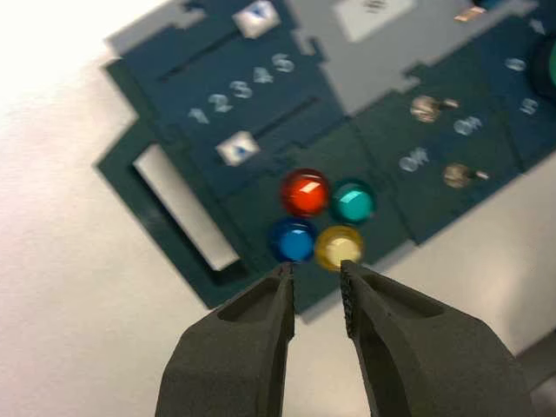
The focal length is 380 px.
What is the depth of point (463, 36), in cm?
25.2
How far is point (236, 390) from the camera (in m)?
0.069
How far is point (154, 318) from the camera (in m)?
0.333
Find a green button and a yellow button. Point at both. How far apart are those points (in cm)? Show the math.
Green button: at (353, 202), depth ≈ 24.8 cm
Yellow button: at (340, 248), depth ≈ 25.0 cm
Offset in the image plane ≈ 3.2 cm
Depth offset = 25.0 - 24.8 = 0.2 cm
Total distance = sqrt(offset in the image plane^2 + depth offset^2) = sqrt(3.2^2 + 0.2^2) = 3.2 cm
